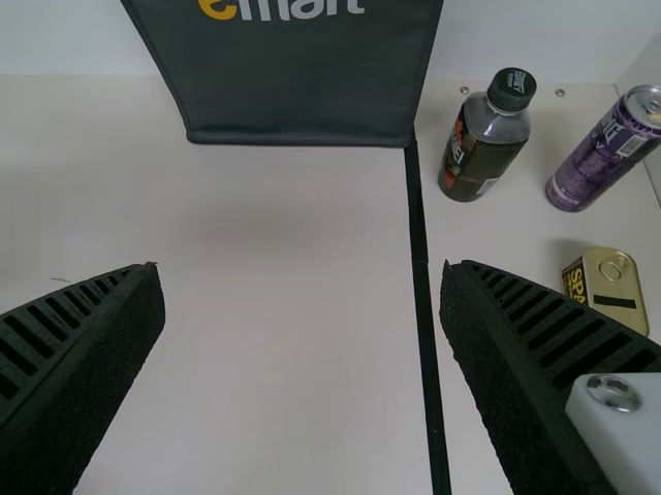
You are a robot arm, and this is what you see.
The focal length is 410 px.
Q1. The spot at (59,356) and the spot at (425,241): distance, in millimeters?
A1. About 445 mm, straight-line.

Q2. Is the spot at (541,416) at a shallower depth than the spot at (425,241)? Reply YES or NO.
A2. YES.

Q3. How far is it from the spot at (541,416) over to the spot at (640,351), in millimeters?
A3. It's about 25 mm.

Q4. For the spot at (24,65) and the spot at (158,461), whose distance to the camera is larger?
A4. My answer is the spot at (24,65).

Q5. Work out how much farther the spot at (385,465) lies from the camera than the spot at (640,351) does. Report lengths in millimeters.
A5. My estimate is 315 mm.

